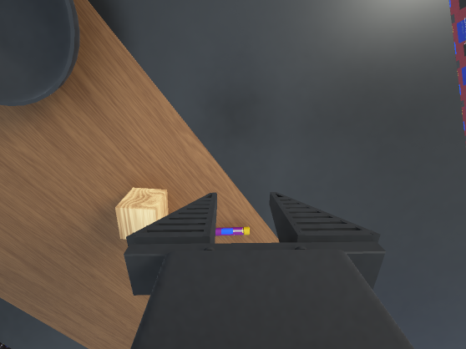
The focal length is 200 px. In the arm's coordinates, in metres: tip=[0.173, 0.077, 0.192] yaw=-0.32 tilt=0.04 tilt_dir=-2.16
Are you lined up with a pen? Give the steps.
Pen: at (232, 231)
Spot straight below the gripper: (237, 148)
Gap right in the picture ≈ -0.005 m
Gap up in the picture ≈ -0.112 m
Picture right, in the arm's axes = (cos(yaw), sin(yaw)) = (cos(-0.32), sin(-0.32)) = (0.949, -0.315)
Picture up, in the arm's axes = (-sin(yaw), cos(yaw)) = (0.315, 0.949)
Move = gap right · picture right + gap up · picture up = -0.005 · (0.949, -0.315) + (-0.112) · (0.315, 0.949) = (-0.040, -0.105) m
Target = tip + move = (0.173, 0.077) + (-0.040, -0.105) = (0.133, -0.028) m
Length of the move = √((-0.040)² + (-0.105)²) = 0.112 m
Lined up (within 0.02 m)? 0.112 ≥ 0.02, so no
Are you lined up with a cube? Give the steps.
Cube: at (140, 209)
Spot straight below the gripper: (237, 148)
Gap right in the picture ≈ -0.101 m
Gap up in the picture ≈ -0.055 m
Picture right, in the arm's axes = (cos(yaw), sin(yaw)) = (cos(-0.32), sin(-0.32)) = (0.949, -0.315)
Picture up, in the arm's axes = (-sin(yaw), cos(yaw)) = (0.315, 0.949)
Move = gap right · picture right + gap up · picture up = -0.101 · (0.949, -0.315) + (-0.055) · (0.315, 0.949) = (-0.113, -0.020) m
Target = tip + move = (0.173, 0.077) + (-0.113, -0.020) = (0.060, 0.057) m
Length of the move = √((-0.113)² + (-0.020)²) = 0.115 m
Lined up (within 0.02 m)? 0.115 ≥ 0.02, so no
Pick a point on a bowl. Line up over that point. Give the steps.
Bowl: at (17, 31)
Spot straight below the gripper: (237, 148)
Gap right in the picture ≈ -0.200 m
Gap up in the picture ≈ 0.112 m
Picture right, in the arm's axes = (cos(yaw), sin(yaw)) = (cos(-0.32), sin(-0.32)) = (0.949, -0.315)
Picture up, in the arm's axes = (-sin(yaw), cos(yaw)) = (0.315, 0.949)
Move = gap right · picture right + gap up · picture up = -0.200 · (0.949, -0.315) + 0.112 · (0.315, 0.949) = (-0.155, 0.169) m
Target = tip + move = (0.173, 0.077) + (-0.155, 0.169) = (0.018, 0.246) m
Length of the move = √((-0.155)² + 0.169²) = 0.229 m
Already lined up (within 0.02 m)? 0.229 ≥ 0.02, so no
